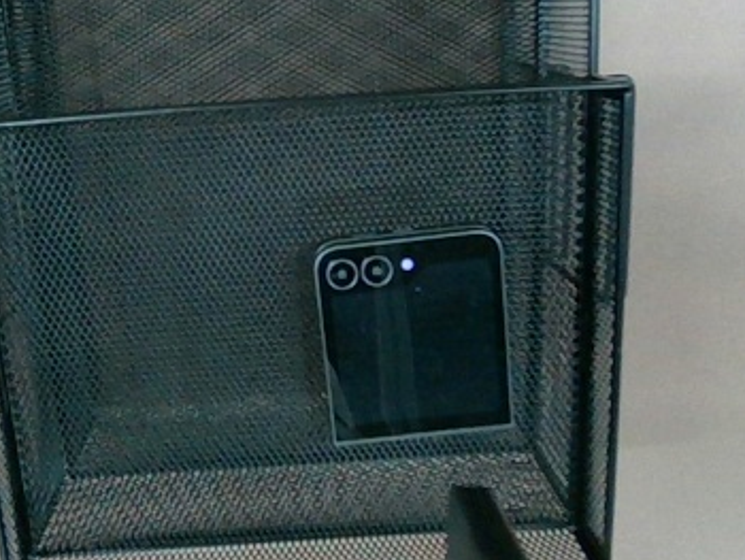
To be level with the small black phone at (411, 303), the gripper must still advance 6 inches.
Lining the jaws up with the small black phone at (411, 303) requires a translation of 3 inches right and 0 inches up.
